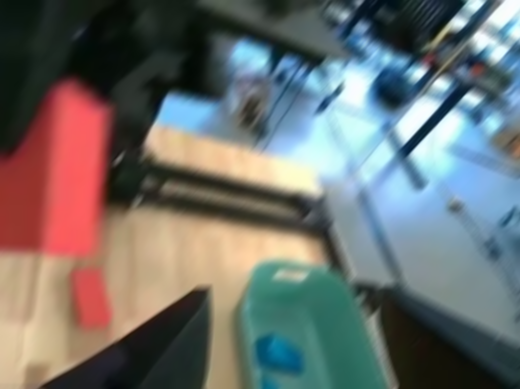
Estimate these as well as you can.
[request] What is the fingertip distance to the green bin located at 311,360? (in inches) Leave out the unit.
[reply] 17.6
